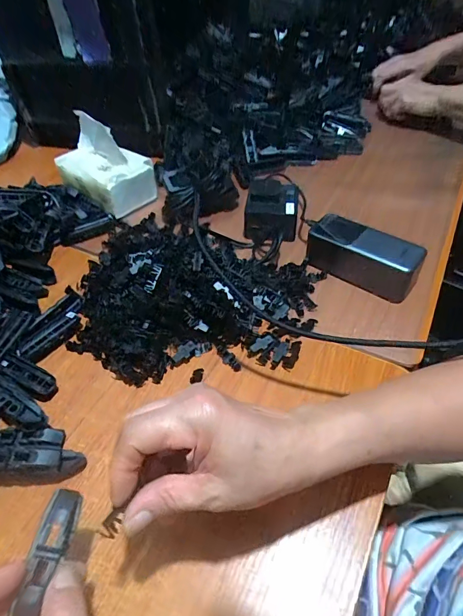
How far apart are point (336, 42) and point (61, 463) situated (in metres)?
1.178

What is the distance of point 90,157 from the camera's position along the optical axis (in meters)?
0.591

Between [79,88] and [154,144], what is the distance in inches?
6.36

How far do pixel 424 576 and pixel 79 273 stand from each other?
0.493 m

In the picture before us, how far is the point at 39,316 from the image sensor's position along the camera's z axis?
17.48 inches

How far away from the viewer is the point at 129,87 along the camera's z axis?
0.667 meters

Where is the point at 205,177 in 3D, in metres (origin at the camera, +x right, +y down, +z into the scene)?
(-0.037, -0.187, 0.554)

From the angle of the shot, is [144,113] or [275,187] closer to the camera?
[275,187]

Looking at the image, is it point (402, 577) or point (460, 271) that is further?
point (460, 271)

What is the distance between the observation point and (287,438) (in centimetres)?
24.0

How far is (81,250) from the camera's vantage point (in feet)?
1.798

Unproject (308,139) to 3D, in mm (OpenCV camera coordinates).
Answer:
(140, -308, 704)

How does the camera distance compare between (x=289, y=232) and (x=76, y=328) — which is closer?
(x=76, y=328)

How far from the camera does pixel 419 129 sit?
2.519 ft

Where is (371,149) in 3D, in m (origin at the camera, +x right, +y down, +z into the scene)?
(0.262, -0.296, 0.723)

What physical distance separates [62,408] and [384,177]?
602 mm

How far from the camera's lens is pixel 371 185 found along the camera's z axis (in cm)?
64.5

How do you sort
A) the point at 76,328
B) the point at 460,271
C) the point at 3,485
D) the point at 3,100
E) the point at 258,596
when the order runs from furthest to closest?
the point at 460,271, the point at 3,100, the point at 76,328, the point at 3,485, the point at 258,596

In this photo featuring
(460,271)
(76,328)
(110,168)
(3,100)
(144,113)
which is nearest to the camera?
(76,328)

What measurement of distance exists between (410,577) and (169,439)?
10.82 inches

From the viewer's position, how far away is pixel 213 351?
415 mm

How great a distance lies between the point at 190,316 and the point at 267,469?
21.1cm

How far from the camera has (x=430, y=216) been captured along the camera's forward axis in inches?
23.35
